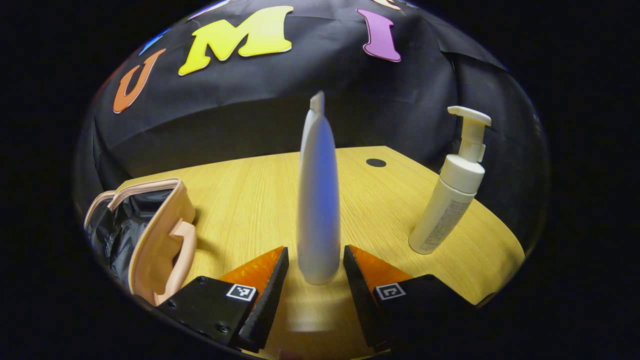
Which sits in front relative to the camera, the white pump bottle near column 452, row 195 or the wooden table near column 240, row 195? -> I'd say the white pump bottle.
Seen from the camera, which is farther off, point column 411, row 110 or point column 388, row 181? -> Farther: point column 411, row 110
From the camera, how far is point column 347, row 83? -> It's about 34.4 cm away.
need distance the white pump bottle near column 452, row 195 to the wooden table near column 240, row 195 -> It comes to 28.1 cm.
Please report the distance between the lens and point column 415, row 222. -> Roughly 18.0 cm from the viewpoint.
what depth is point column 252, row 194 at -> Roughly 24.4 cm.
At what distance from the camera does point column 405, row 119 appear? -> About 42.6 cm.
